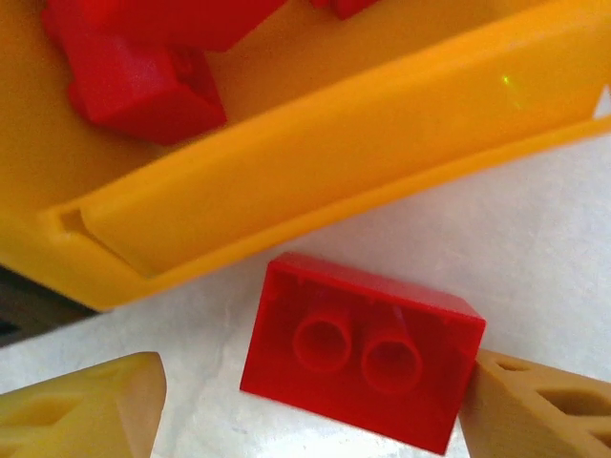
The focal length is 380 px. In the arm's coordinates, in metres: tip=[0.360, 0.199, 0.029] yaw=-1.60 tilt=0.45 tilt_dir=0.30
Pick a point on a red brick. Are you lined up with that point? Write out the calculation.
Red brick: at (362, 348)
Going straight down, the gripper lands at: (307, 371)
Error right in the picture: about 0.014 m
Error up in the picture: about 0.008 m
Picture right, in the arm's axes = (cos(yaw), sin(yaw)) = (cos(-1.60), sin(-1.60)) = (-0.029, -1.000)
Picture up, in the arm's axes = (-sin(yaw), cos(yaw)) = (1.000, -0.029)
Move = error right * picture right + error up * picture up = 0.014 * (-0.029, -1.000) + 0.008 * (1.000, -0.029) = (0.008, -0.014) m
Goal = tip + move = (0.360, 0.199) + (0.008, -0.014) = (0.368, 0.185) m
Distance to move = sqrt(0.008^2 + (-0.014)^2) = 0.016 m
Lined up (within 0.02 m)? 0.016 < 0.02, so yes
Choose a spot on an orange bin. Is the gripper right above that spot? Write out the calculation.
Orange bin: at (315, 172)
Going straight down, the gripper lands at: (307, 371)
Error right in the picture: about 0.006 m
Error up in the picture: about 0.046 m
Picture right, in the arm's axes = (cos(yaw), sin(yaw)) = (cos(-1.60), sin(-1.60)) = (-0.029, -1.000)
Picture up, in the arm's axes = (-sin(yaw), cos(yaw)) = (1.000, -0.029)
Move = error right * picture right + error up * picture up = 0.006 * (-0.029, -1.000) + 0.046 * (1.000, -0.029) = (0.046, -0.007) m
Goal = tip + move = (0.360, 0.199) + (0.046, -0.007) = (0.406, 0.192) m
Distance to move = sqrt(0.046^2 + (-0.007)^2) = 0.047 m
Lined up (within 0.02 m)? 0.047 >= 0.02, so no
